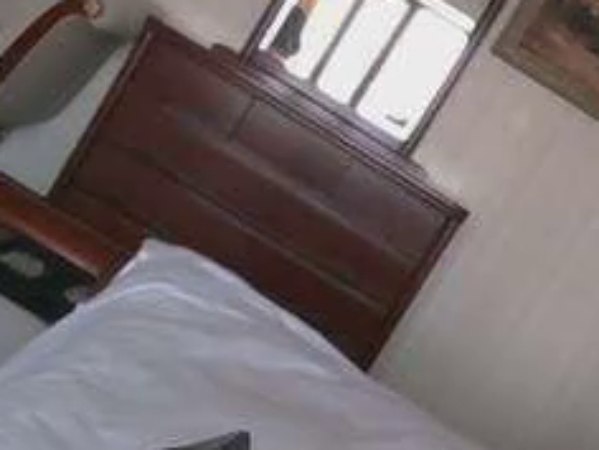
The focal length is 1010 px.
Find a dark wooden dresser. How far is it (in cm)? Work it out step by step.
Location: (204, 156)
Endpoints: (103, 105), (418, 286)
Apparent size = √((418 - 103)² + (286 - 105)²) = 363 px
Actual size ≈ 111.3 cm
Distance = focal length × actual size / apparent size = 1010 × 111.3 / 363 = 309.7 cm
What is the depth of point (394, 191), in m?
3.129
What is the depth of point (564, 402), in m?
3.696
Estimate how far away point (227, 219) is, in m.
3.108
